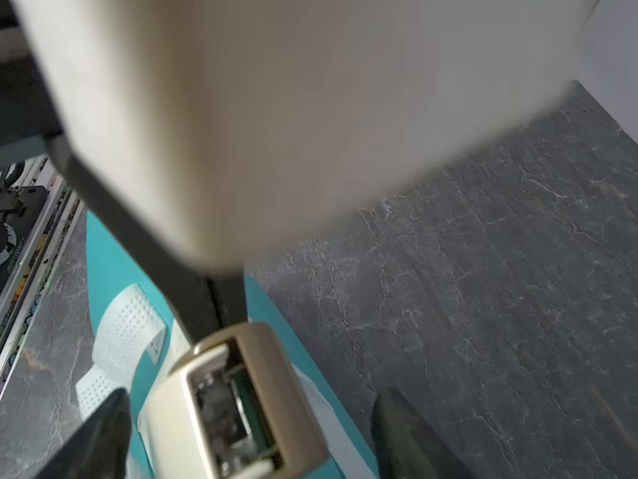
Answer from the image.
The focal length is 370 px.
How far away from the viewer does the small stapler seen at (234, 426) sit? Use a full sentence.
From the lens, the small stapler seen at (234, 426) is about 7.9 cm away.

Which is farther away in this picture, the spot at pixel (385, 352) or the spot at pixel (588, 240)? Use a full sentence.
In terms of distance to the camera, between the spot at pixel (385, 352) and the spot at pixel (588, 240) the larger belongs to the spot at pixel (588, 240).

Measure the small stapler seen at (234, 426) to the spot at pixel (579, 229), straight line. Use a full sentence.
As the crow flies, the small stapler seen at (234, 426) to the spot at pixel (579, 229) is 46.1 cm.

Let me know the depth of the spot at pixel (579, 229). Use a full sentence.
The spot at pixel (579, 229) appears at a camera distance of 44.1 cm.

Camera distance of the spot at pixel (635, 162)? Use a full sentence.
The distance between the camera and the spot at pixel (635, 162) comes out to 49.9 cm.

